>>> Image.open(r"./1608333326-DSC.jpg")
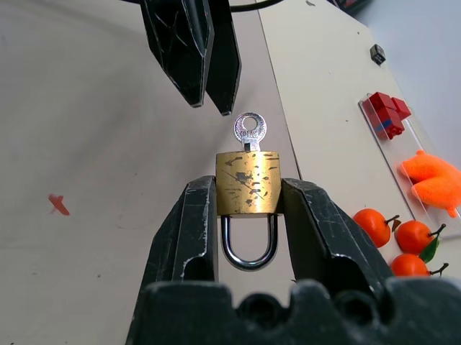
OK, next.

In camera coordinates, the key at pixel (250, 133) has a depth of 113 millimetres.
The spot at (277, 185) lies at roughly 101 millimetres from the camera.
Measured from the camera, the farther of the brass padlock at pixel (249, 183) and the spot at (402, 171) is the spot at (402, 171).
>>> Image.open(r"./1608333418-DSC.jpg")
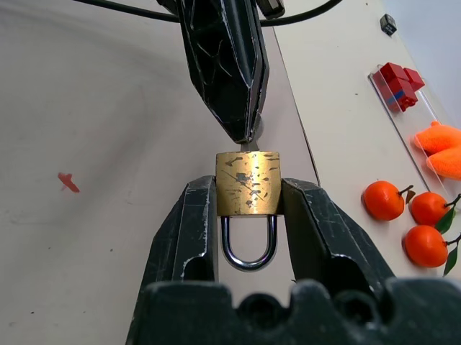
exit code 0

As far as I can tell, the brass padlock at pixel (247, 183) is 97 millimetres from the camera.
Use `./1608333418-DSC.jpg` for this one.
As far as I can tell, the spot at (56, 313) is 142 millimetres from the camera.
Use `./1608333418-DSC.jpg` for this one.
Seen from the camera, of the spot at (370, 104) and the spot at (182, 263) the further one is the spot at (370, 104).
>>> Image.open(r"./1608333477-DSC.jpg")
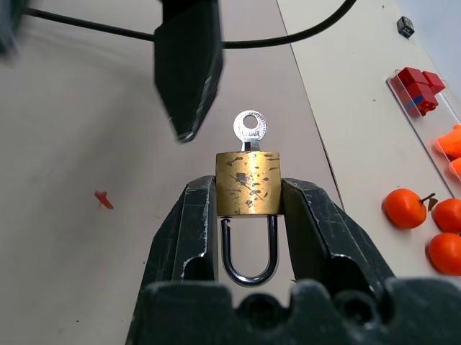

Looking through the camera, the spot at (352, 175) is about 306 millimetres away.
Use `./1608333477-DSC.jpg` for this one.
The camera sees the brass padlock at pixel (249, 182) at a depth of 98 millimetres.
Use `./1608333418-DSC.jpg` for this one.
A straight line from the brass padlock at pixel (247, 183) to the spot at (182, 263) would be 42 millimetres long.
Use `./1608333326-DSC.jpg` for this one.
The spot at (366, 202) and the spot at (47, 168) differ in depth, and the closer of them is the spot at (47, 168).
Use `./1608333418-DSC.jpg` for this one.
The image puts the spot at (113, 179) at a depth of 187 millimetres.
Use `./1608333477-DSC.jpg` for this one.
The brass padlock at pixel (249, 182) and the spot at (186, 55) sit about 54 millimetres from each other.
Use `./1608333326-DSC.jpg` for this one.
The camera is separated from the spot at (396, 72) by 643 millimetres.
